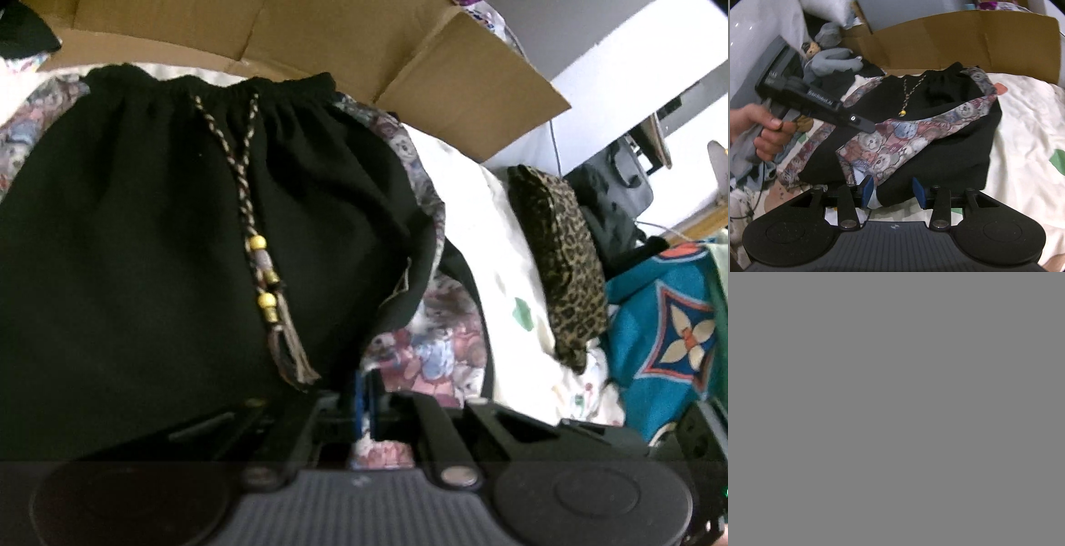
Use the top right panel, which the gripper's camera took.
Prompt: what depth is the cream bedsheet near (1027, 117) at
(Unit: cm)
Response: 22.9 cm.

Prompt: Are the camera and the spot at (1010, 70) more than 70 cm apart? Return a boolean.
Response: False

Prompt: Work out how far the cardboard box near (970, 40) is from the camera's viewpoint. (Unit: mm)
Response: 371 mm.

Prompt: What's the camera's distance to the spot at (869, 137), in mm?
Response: 204 mm.

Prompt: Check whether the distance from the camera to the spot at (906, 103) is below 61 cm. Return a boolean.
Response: True

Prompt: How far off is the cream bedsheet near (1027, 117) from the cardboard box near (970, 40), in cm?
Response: 30.8 cm.

